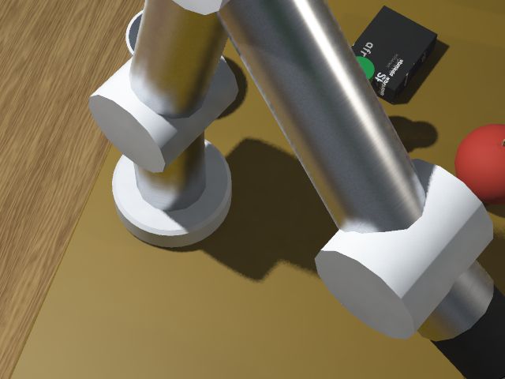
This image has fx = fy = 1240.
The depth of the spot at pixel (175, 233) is 1.25 m.
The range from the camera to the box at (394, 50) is 1.36 m.
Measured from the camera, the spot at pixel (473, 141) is 1.26 m away.
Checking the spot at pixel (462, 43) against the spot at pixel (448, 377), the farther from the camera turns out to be the spot at pixel (462, 43).
